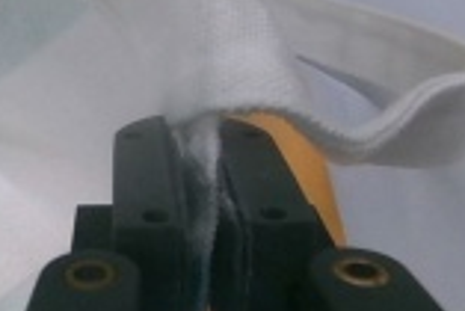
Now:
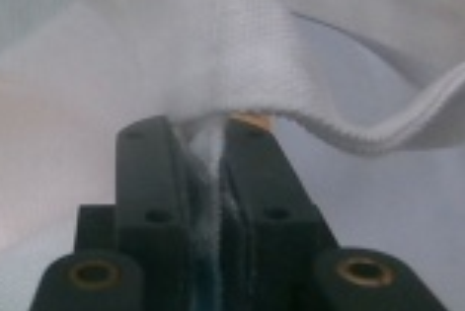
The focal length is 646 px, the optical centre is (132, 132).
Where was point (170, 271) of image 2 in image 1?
on the gripper
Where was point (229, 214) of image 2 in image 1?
on the gripper
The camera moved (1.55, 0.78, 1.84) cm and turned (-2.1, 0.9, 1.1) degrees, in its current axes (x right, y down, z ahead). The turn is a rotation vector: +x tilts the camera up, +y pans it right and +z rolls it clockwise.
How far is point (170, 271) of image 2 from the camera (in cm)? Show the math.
In image 1: it moves with the camera, so can't triangulate
Depth ≈ 7.7 cm
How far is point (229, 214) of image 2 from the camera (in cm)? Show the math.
In image 1: it moves with the camera, so can't triangulate
Depth ≈ 8.4 cm
